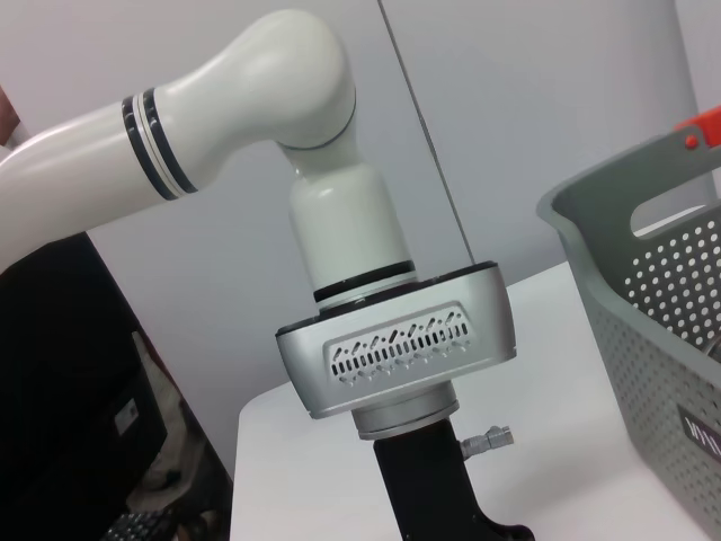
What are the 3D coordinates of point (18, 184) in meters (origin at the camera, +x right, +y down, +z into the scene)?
(-0.179, -0.047, 0.353)

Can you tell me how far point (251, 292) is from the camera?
799mm

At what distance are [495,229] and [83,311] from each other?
20.53 inches

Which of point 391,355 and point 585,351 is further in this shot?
point 585,351

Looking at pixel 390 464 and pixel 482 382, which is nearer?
pixel 390 464

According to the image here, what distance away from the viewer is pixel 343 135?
365 mm

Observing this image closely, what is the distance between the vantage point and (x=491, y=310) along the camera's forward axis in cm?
33.0

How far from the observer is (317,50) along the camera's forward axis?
0.334 m

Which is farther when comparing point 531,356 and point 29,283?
point 29,283

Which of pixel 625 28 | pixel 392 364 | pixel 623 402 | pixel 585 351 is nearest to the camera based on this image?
pixel 392 364

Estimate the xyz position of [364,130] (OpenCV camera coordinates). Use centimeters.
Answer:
(-0.3, -15.6, 73.7)

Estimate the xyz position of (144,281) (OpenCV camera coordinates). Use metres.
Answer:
(-0.254, 0.007, 0.783)

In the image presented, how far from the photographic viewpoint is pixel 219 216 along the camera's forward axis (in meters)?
0.759

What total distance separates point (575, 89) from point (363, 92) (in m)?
0.233

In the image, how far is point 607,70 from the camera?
2.444 ft

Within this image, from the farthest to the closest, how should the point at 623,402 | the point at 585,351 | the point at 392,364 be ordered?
the point at 585,351
the point at 623,402
the point at 392,364

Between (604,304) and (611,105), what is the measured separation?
1.532ft

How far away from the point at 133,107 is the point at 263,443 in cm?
42.0

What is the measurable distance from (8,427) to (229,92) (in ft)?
1.929

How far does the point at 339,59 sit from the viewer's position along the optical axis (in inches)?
13.43

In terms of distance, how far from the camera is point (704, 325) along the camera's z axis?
19.72 inches

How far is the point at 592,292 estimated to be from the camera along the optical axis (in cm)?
38.1

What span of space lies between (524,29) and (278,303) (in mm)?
405
